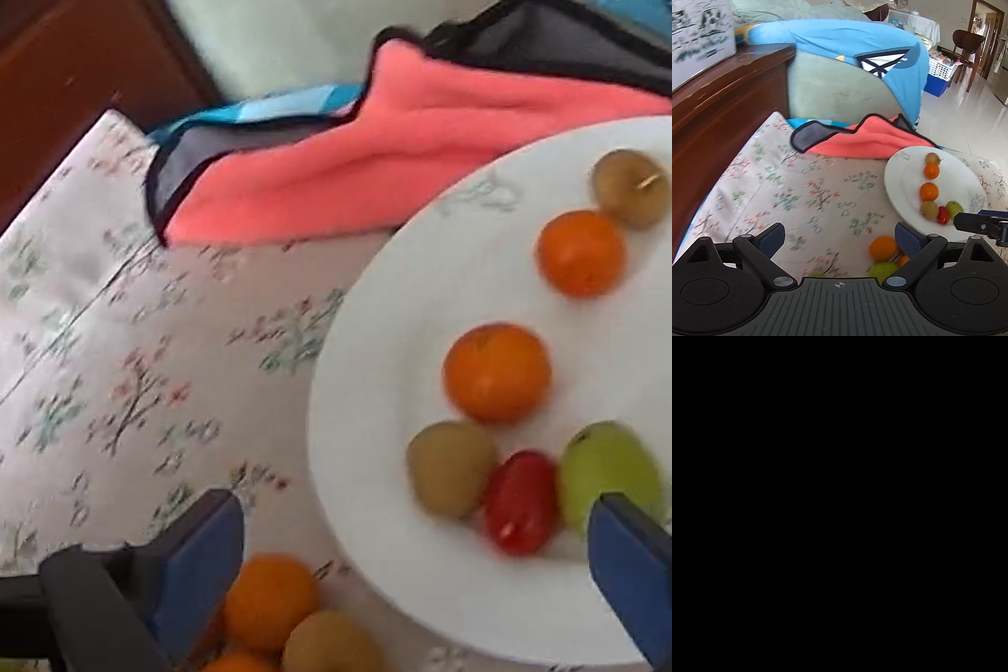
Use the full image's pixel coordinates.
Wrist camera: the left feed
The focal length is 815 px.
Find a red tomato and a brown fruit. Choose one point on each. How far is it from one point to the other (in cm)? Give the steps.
Red tomato: pixel (524, 500), depth ≈ 21.4 cm
Brown fruit: pixel (631, 186), depth ≈ 26.4 cm
Offset across the image ≈ 10.3 cm
Depth offset = 26.4 - 21.4 = 5.0 cm
Total distance = √(offset across the image² + depth offset²) = √(10.3² + 5.0²) = 11.4 cm
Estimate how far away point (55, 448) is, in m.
0.336
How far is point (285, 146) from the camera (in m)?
0.361
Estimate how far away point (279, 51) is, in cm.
48.5
